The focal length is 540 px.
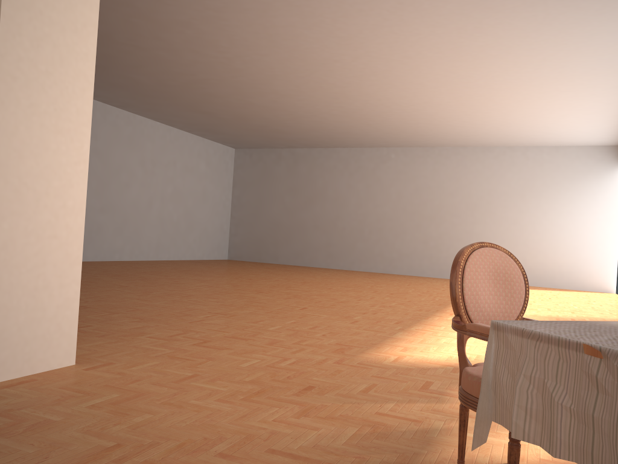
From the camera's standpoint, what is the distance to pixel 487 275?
2.24m

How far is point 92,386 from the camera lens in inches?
117

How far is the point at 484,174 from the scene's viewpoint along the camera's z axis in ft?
52.0

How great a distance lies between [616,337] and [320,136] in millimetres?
14953

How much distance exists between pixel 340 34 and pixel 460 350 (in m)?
6.82

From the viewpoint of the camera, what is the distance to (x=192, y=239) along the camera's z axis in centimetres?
1728

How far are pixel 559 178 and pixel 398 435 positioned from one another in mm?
14397

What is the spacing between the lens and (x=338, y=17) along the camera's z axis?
7.44 meters

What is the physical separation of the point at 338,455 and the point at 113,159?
13136mm

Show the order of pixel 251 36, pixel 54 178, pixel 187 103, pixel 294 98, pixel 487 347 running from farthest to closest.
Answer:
pixel 187 103 > pixel 294 98 > pixel 251 36 > pixel 54 178 > pixel 487 347

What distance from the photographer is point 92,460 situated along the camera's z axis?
2.04m

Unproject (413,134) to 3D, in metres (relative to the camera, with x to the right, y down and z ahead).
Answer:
(2.88, -2.88, 14.82)

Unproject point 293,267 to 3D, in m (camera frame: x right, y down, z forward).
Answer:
(-0.48, 0.91, 16.62)

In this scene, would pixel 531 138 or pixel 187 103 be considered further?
pixel 531 138

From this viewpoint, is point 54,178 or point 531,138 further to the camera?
point 531,138

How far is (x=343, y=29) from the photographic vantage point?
309 inches

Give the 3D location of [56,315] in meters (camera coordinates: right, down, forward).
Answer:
(-1.54, 0.47, 3.25)

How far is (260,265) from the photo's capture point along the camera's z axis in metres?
16.8

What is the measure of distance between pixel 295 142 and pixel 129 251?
6243 mm

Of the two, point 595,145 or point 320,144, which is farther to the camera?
point 320,144

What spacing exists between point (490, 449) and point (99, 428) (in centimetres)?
175

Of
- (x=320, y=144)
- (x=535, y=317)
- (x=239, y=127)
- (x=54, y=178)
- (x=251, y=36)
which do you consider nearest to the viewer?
(x=54, y=178)

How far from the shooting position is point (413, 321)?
645 centimetres
